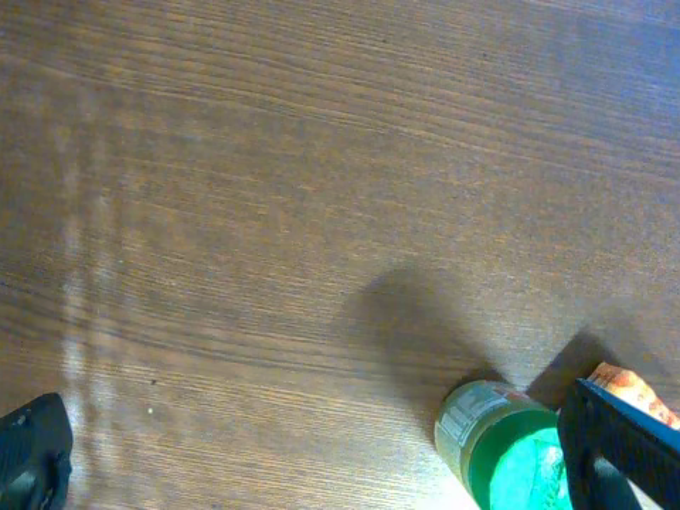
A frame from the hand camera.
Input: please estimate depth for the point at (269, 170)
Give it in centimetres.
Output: Approximately 29.7 centimetres.
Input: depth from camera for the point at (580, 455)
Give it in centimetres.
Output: Somewhere near 8.1 centimetres.
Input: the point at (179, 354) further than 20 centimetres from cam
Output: yes
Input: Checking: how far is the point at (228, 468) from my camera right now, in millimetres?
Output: Somewhere near 296 millimetres.
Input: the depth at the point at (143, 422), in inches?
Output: It's roughly 11.4 inches from the lens.
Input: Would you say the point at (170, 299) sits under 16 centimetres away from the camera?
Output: no
